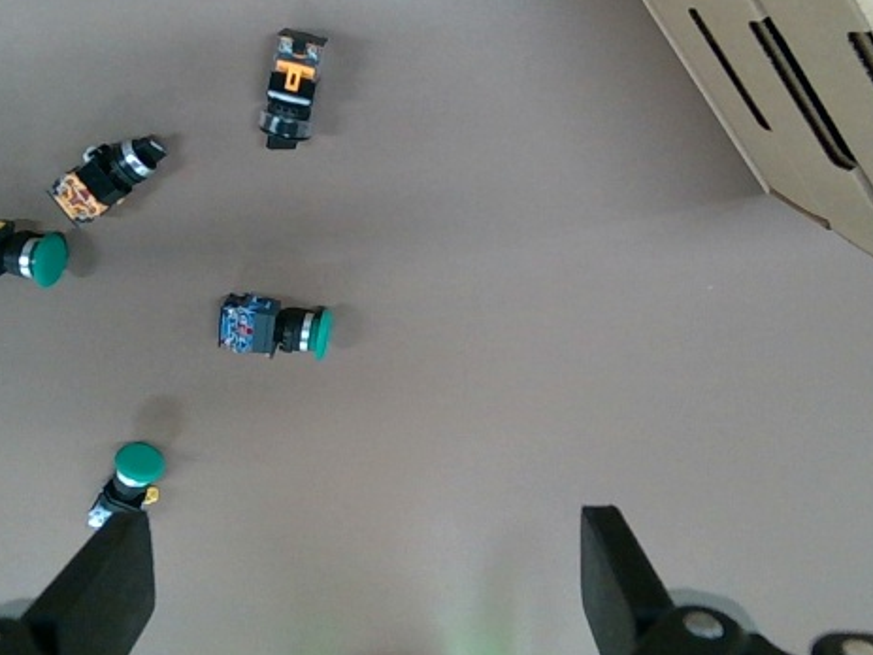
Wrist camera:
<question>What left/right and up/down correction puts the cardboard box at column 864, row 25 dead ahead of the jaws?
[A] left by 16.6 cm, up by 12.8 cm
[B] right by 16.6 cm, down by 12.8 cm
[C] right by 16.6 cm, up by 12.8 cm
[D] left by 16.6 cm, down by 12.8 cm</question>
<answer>C</answer>
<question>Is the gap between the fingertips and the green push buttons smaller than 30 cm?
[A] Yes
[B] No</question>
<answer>B</answer>
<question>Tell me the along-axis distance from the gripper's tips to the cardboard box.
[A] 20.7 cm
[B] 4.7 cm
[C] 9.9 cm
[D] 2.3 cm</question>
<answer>C</answer>
